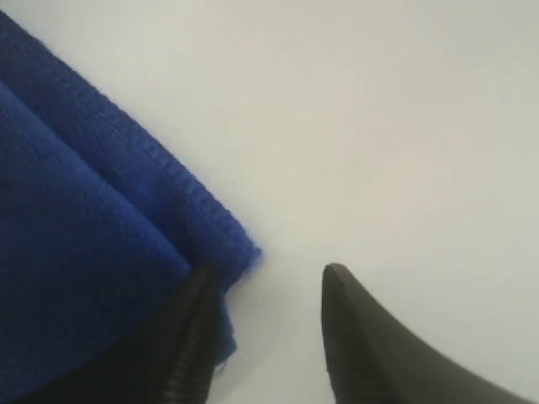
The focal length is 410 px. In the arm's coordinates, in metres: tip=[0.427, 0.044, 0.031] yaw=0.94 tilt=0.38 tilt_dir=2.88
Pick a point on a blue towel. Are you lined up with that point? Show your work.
Blue towel: at (107, 222)
Spot straight below the gripper: (277, 272)
Offset right in the picture ≈ -0.056 m
Offset up in the picture ≈ 0.017 m
Picture right, in the arm's axes = (cos(yaw), sin(yaw)) = (cos(0.94), sin(0.94)) = (0.590, 0.808)
Picture up, in the arm's axes = (-sin(yaw), cos(yaw)) = (-0.808, 0.590)
Move = offset right · picture right + offset up · picture up = -0.056 · (0.590, 0.808) + 0.017 · (-0.808, 0.590) = (-0.047, -0.035) m
Target = tip + move = (0.427, 0.044) + (-0.047, -0.035) = (0.380, 0.009) m
Distance to move = √((-0.047)² + (-0.035)²) = 0.059 m
Lined up (within 0.02 m)? 0.059 ≥ 0.02, so no
